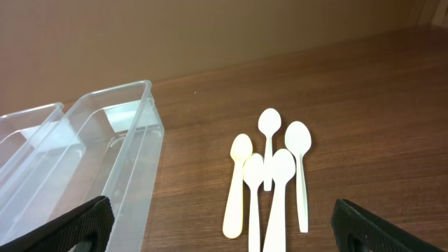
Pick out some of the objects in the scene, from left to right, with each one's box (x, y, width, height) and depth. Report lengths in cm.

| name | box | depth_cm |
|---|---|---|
| clear plastic bin | [0, 80, 164, 171] | 42.9 |
| white plastic spoon | [223, 134, 30, 105] | 33.9 |
| white plastic spoon | [244, 153, 19, 99] | 31.1 |
| white plastic spoon | [258, 108, 23, 83] | 37.0 |
| white plastic spoon | [263, 148, 32, 104] | 30.3 |
| white plastic spoon | [285, 121, 27, 111] | 32.9 |

